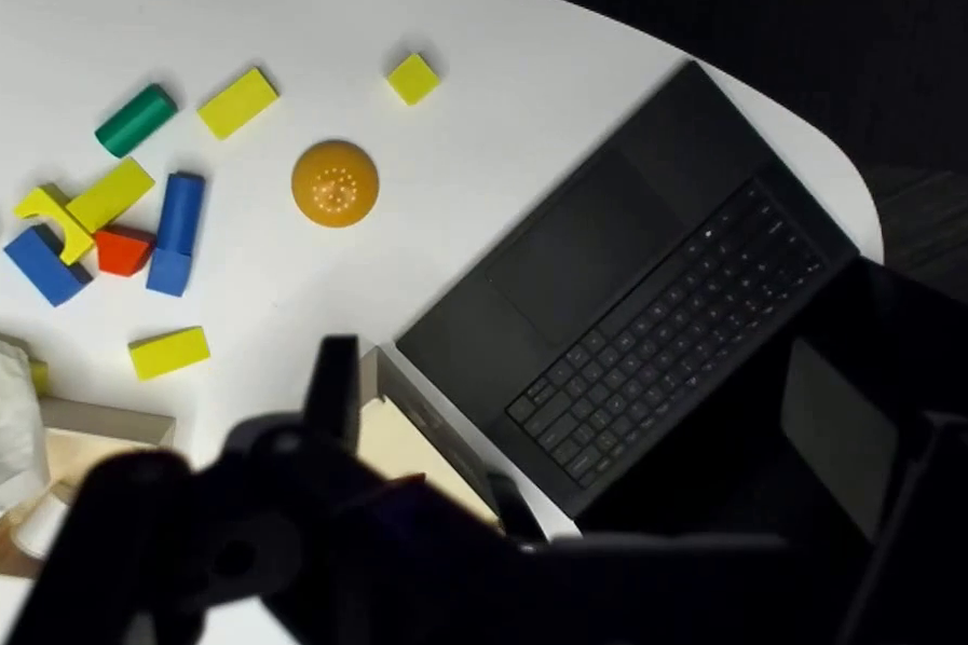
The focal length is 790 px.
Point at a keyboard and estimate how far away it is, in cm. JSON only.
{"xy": [681, 333], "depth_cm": 67.8}
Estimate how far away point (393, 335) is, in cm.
67.9
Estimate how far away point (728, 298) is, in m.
0.677
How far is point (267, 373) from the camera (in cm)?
67.9
